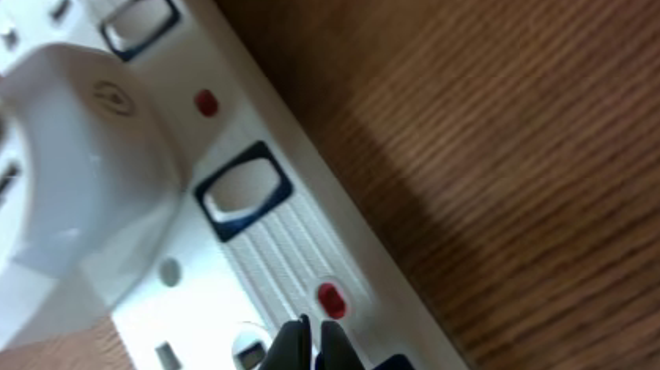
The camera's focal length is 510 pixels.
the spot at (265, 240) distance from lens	111 mm
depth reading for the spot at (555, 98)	104 mm
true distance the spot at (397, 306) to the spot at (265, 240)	31 mm
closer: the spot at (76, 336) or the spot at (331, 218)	the spot at (331, 218)
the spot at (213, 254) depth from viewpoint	114 mm
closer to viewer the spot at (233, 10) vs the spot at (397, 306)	the spot at (397, 306)
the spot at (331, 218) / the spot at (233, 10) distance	70 mm
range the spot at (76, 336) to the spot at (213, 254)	97 mm
